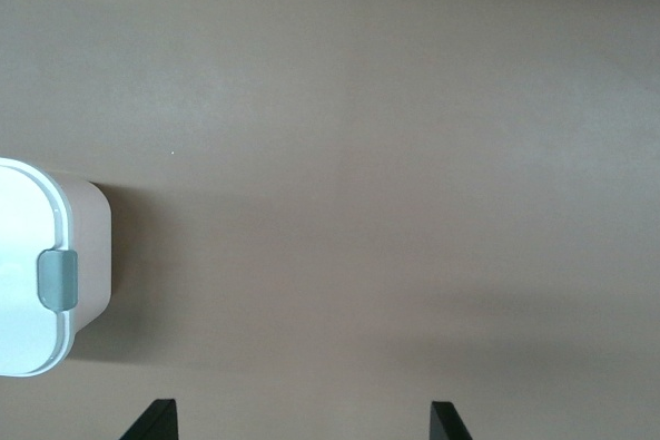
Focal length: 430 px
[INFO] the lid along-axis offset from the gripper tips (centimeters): 27.0
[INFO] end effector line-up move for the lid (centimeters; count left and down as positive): 29.7, -2.6
